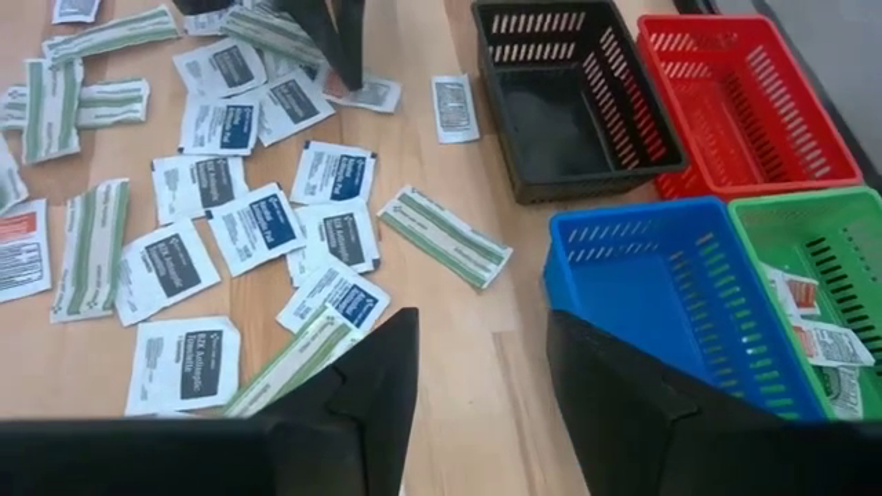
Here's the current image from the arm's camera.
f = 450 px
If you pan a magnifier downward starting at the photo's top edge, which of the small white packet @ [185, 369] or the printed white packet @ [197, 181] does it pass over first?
the printed white packet
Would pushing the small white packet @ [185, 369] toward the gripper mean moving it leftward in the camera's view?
no
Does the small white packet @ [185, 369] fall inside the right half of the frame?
no
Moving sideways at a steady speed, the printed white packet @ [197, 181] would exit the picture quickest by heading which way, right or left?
left
